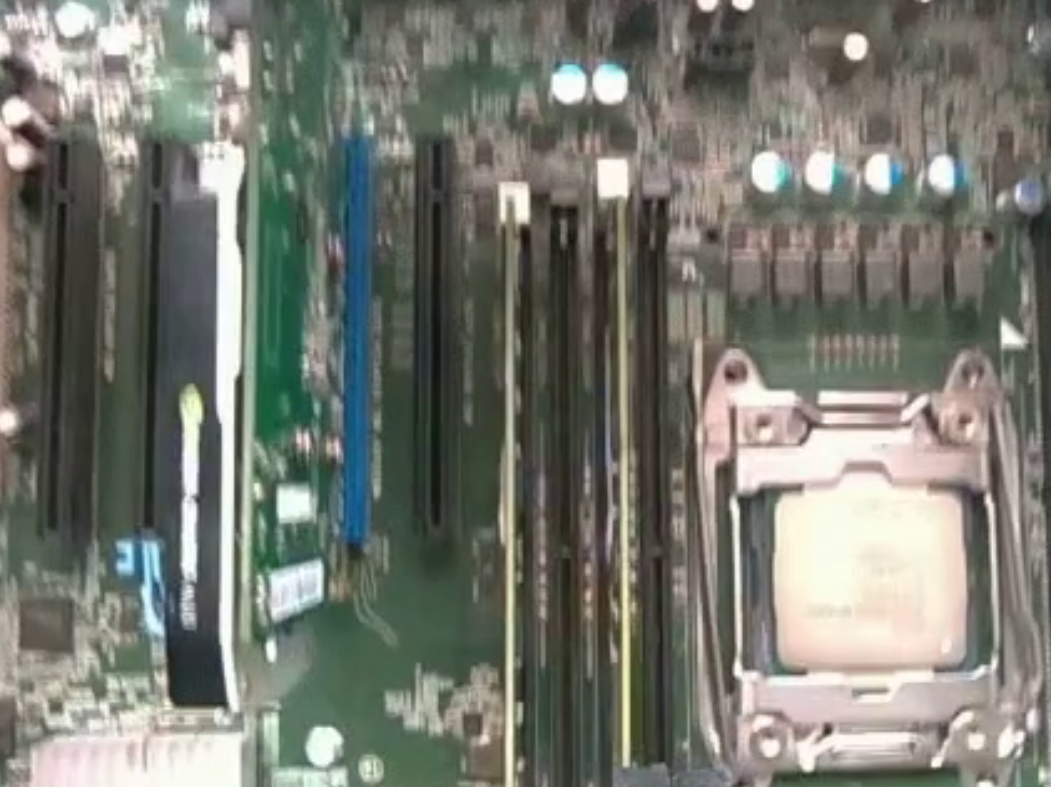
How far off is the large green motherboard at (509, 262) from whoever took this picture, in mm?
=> About 203 millimetres.
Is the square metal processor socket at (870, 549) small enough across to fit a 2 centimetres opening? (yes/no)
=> No
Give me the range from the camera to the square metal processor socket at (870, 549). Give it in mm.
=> It's about 220 millimetres away.
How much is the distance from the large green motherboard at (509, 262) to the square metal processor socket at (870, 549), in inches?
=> About 4.0 inches apart.
